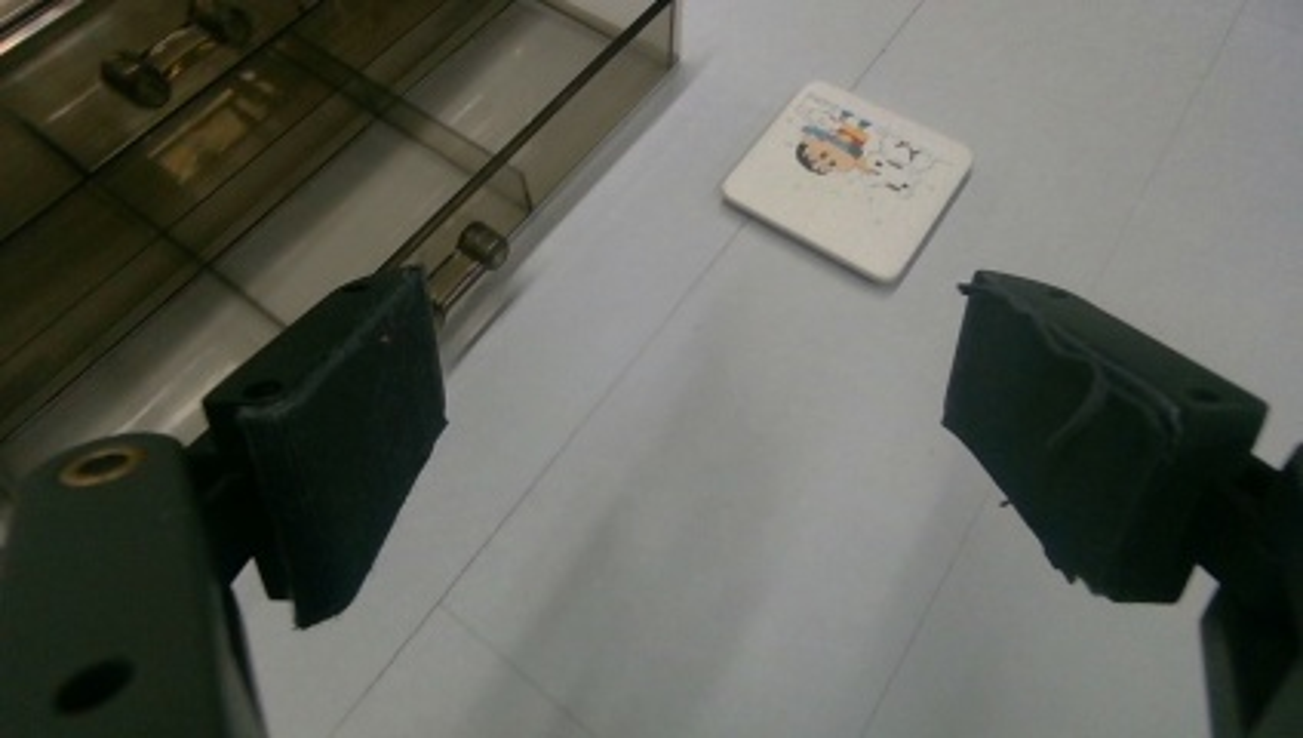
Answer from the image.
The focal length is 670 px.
**The tile near (846,176) — how wide is it in reality (mm)? Tell me briefly.**
Just about 58 millimeters.

**please estimate depth for the tile near (846,176)
Report lengths in mm. Tell me briefly.**
The camera is 195 millimeters from the tile near (846,176).

